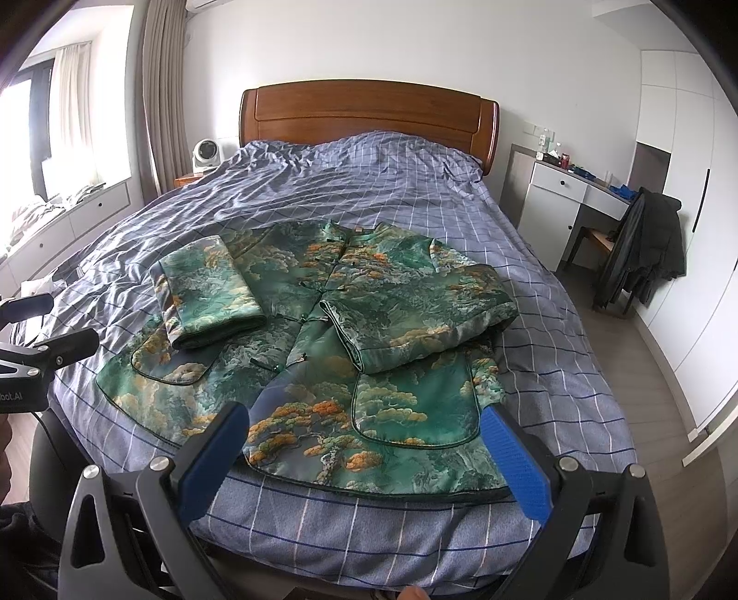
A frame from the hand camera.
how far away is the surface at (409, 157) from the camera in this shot approximately 1376 mm
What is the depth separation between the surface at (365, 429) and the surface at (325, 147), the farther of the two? approximately 1263 mm
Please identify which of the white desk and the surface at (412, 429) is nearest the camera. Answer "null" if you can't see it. the surface at (412, 429)
